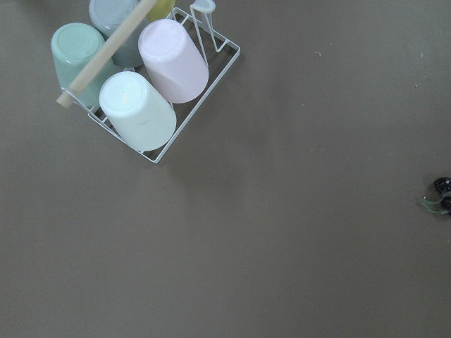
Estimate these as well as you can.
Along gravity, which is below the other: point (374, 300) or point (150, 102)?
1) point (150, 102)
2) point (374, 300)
2
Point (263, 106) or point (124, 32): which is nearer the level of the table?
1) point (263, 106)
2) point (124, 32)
1
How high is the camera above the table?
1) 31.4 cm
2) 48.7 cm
2
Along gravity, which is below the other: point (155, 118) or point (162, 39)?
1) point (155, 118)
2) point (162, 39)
1
